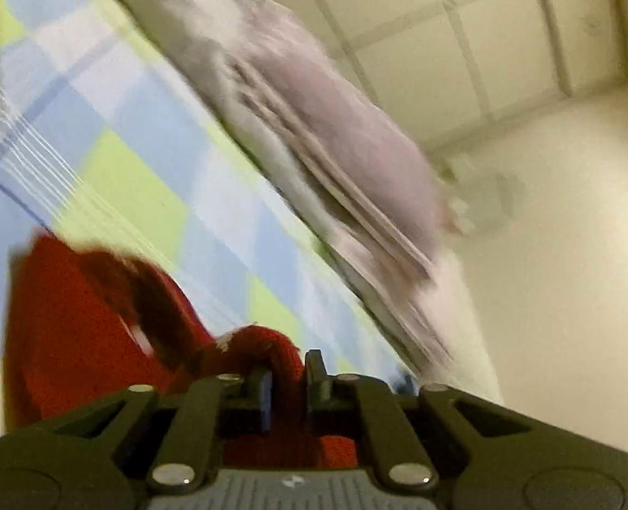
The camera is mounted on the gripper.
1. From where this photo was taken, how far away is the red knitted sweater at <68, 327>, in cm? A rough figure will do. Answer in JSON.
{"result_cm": 23}
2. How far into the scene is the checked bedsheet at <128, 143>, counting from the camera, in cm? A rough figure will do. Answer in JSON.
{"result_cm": 38}
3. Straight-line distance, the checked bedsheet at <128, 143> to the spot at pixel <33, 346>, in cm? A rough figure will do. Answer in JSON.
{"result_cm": 25}
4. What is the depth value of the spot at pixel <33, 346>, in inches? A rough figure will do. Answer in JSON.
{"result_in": 8}
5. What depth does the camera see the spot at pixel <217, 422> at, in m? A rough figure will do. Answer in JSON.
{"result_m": 0.08}
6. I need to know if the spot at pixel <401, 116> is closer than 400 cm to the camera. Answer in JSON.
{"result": true}
